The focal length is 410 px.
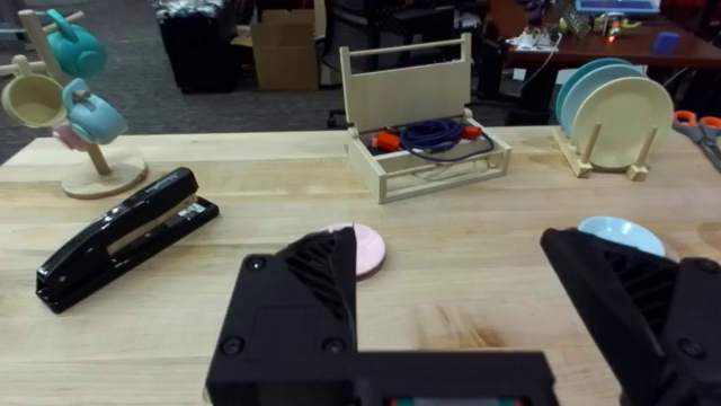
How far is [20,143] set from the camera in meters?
2.39

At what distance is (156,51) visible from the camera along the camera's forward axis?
152.14 inches

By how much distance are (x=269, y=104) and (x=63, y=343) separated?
271.2 cm

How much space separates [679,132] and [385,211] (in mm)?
510

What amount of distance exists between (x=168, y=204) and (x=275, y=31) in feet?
8.95

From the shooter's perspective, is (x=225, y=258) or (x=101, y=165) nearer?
(x=225, y=258)

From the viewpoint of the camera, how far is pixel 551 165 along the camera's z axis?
1.861ft

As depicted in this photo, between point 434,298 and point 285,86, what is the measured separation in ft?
9.64

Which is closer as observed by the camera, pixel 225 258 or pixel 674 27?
pixel 225 258

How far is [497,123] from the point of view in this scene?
8.360ft

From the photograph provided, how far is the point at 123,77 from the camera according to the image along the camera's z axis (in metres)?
3.33

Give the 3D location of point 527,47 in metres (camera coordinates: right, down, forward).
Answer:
(0.554, -0.516, 1.332)

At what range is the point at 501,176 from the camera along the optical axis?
545 mm

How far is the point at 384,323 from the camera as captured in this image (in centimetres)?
35.7

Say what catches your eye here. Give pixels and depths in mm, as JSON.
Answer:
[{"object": "pink plate", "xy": [366, 248], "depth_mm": 421}]

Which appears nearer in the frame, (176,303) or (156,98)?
(176,303)

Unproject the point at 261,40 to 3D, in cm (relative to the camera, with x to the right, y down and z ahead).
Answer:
(-66.9, -117.2, 288.1)

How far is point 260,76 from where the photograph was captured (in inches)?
119.64
